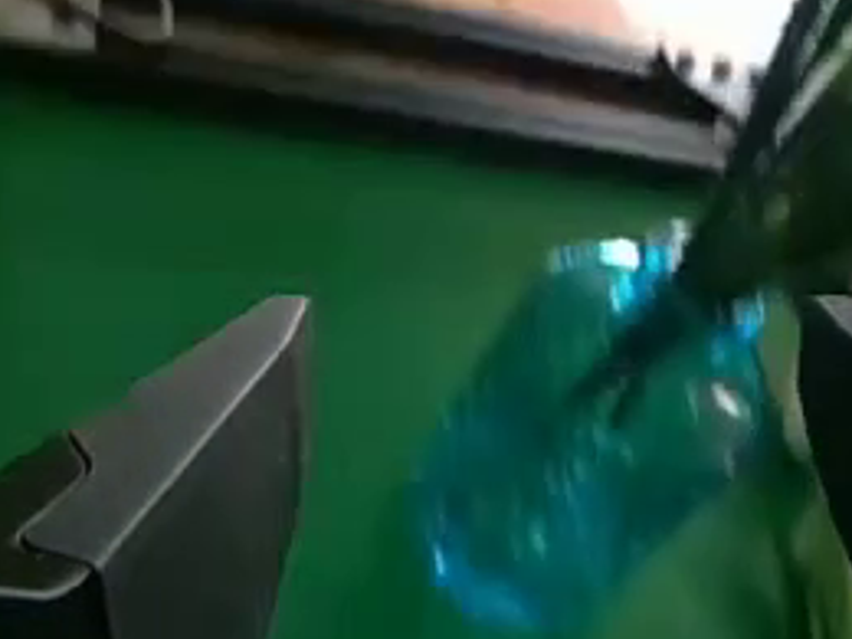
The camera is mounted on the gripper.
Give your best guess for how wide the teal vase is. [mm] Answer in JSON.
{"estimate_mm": 63}

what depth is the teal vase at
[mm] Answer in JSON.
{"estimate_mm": 242}

